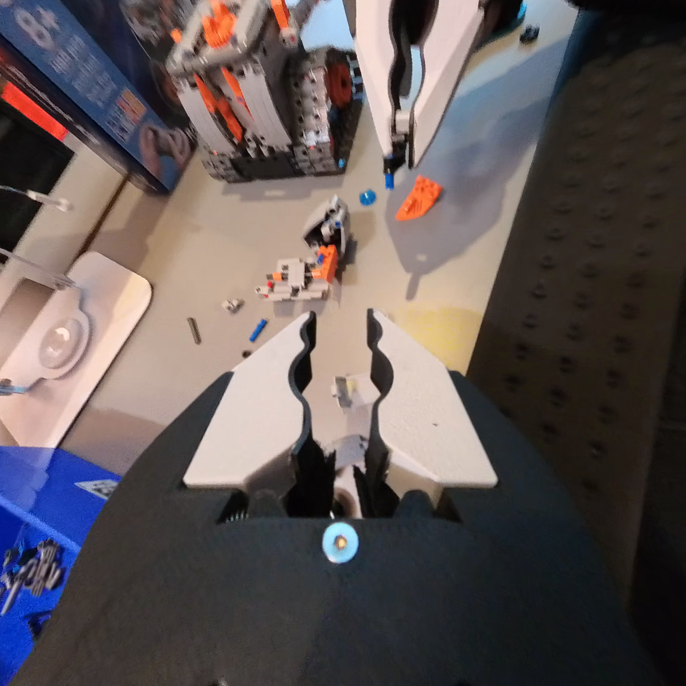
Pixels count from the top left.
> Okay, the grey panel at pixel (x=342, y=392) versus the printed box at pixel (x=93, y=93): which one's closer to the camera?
The grey panel
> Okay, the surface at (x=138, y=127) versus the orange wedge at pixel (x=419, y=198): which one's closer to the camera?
The orange wedge at pixel (x=419, y=198)
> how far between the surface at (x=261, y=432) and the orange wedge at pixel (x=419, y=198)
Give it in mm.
Roughly 253 millimeters
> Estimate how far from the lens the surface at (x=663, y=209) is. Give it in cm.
Roughly 18.2 centimeters
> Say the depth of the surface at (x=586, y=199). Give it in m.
Roughly 0.196 meters
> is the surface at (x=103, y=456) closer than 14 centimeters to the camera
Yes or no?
No
